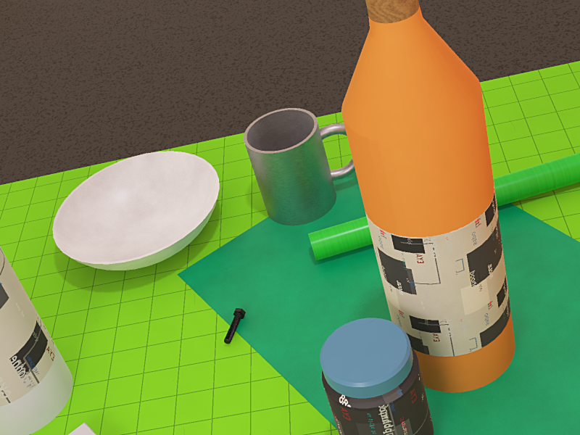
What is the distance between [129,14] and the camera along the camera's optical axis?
9.426 ft

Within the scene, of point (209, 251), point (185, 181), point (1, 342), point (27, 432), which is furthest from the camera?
point (185, 181)

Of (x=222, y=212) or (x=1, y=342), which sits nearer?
(x=1, y=342)

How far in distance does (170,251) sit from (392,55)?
37.3 centimetres

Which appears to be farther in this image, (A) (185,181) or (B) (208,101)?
(B) (208,101)

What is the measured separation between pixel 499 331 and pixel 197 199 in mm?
370

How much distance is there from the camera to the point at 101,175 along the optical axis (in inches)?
38.96

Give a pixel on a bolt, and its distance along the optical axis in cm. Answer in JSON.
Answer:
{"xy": [234, 324], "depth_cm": 82.2}

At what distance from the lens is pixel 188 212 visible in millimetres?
965

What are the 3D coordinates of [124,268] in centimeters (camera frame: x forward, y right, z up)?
(88.4, -15.0, -4.6)

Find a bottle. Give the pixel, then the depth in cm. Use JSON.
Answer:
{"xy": [430, 198], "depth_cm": 60.6}

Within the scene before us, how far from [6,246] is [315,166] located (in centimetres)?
34.3

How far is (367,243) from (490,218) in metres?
0.23

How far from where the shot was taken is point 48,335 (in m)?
0.80

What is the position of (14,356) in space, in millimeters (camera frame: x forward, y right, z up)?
(751, -212, -107)

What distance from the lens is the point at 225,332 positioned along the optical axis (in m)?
0.83

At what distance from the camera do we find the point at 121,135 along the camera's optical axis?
236.0 centimetres

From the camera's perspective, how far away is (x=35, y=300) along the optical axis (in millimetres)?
923

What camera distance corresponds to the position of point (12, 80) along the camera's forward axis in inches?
107.32
